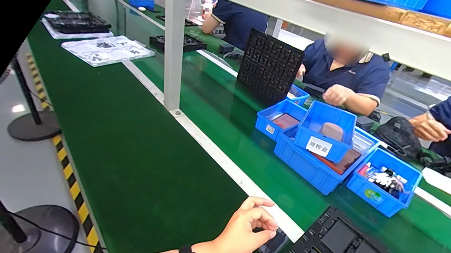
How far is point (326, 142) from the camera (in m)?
0.60
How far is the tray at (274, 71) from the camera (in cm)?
93.0
